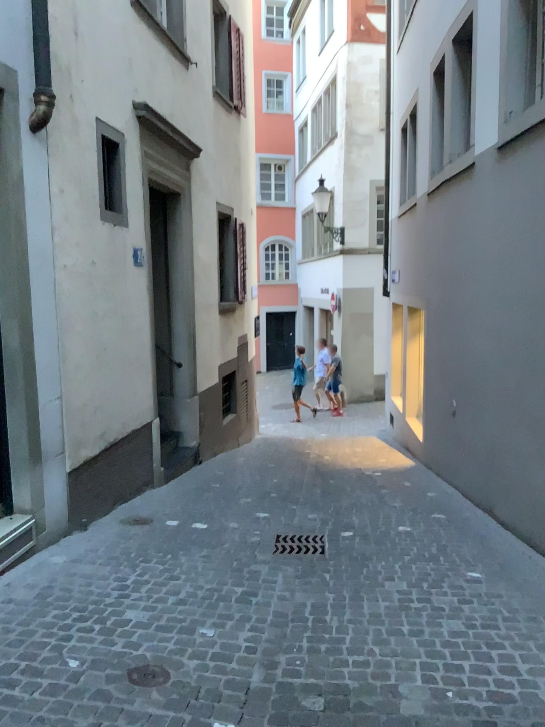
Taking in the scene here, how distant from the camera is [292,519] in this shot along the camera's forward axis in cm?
478

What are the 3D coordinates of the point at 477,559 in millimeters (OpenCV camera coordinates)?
(1322, 1311, 3896)

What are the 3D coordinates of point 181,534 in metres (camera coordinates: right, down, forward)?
(-0.64, 1.27, 4.31)

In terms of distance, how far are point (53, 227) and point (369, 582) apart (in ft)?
9.74

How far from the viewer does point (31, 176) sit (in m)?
3.62

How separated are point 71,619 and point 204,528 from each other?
160 centimetres

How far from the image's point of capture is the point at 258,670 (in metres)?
2.55

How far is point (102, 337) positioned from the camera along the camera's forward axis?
16.1ft

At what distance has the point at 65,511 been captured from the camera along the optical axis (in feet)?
13.7

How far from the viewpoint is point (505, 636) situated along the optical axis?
2.83 m

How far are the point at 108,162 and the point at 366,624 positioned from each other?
3.97m

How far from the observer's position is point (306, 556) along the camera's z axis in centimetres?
396

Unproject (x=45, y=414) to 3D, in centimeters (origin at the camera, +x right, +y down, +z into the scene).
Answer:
(-142, 37, 381)

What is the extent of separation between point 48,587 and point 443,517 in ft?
9.86

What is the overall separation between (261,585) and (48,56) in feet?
11.2

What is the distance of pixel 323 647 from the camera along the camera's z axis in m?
2.74

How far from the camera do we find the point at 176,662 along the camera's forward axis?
2588mm

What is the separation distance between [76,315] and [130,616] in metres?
2.19
